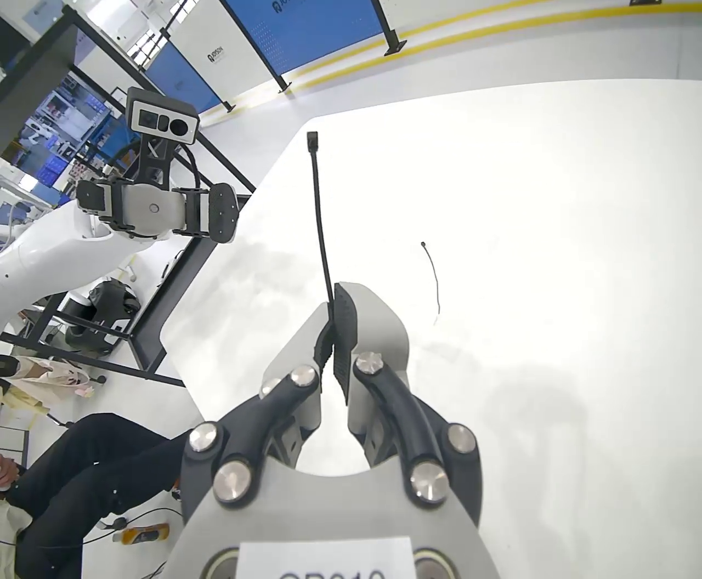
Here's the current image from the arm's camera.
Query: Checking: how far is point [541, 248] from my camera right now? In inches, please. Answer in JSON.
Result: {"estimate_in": 9.1}
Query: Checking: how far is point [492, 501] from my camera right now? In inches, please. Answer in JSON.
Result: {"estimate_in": 6.9}
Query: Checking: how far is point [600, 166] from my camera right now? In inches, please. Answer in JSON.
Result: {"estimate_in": 9.2}
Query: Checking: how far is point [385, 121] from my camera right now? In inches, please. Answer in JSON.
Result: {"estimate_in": 17.2}
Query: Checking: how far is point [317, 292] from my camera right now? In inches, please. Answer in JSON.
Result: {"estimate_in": 13.8}
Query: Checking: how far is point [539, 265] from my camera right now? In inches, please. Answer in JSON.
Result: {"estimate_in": 8.9}
